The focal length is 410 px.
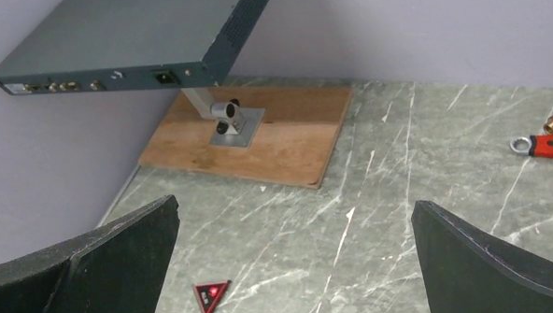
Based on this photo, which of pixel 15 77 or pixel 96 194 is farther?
pixel 96 194

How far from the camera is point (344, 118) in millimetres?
756

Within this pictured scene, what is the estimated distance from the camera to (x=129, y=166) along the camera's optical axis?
963 mm

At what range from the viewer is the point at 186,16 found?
542mm

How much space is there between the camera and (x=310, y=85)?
846 mm

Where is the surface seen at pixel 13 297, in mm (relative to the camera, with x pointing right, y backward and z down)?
(-44, -72, 24)

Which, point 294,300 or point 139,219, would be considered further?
point 294,300

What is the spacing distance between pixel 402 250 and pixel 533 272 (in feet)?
1.709

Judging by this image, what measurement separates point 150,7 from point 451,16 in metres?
0.448

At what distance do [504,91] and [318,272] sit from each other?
16.85 inches

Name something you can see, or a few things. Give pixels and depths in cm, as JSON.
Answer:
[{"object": "bench", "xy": [428, 166], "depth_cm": 62.7}, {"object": "red triangle", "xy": [210, 296], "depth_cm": 65.2}]

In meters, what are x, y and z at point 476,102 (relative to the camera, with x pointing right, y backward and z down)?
(0.339, -0.658, -0.091)

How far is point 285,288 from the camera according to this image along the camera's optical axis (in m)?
0.613

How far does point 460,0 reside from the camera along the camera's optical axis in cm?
56.5

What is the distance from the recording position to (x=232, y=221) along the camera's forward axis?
28.56 inches

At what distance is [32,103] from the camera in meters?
0.774

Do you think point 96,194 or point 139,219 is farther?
point 96,194

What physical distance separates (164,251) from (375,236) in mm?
502
